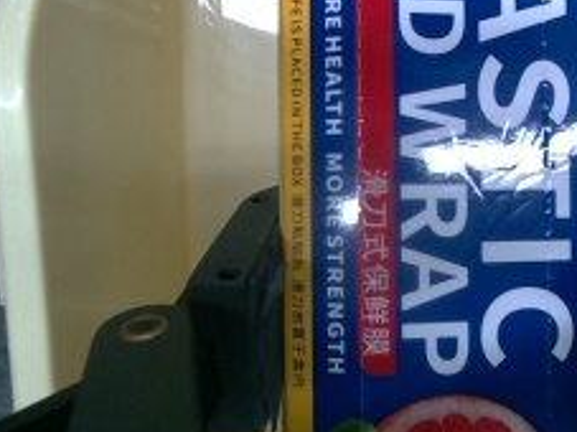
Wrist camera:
estimated depth of the spot at (326, 41) (millimeters) = 84
Euclidean the spot at (512, 100)–the spot at (441, 67) (millimeters) = 12
est. distance the spot at (326, 41) to the spot at (418, 39) (millimeters) = 14
the spot at (512, 100)/the spot at (3, 158) farther from lens = spot at (3, 158)
the spot at (423, 283) camera distance (millimeters) = 82
measured depth of the spot at (418, 39) (millimeters) = 82
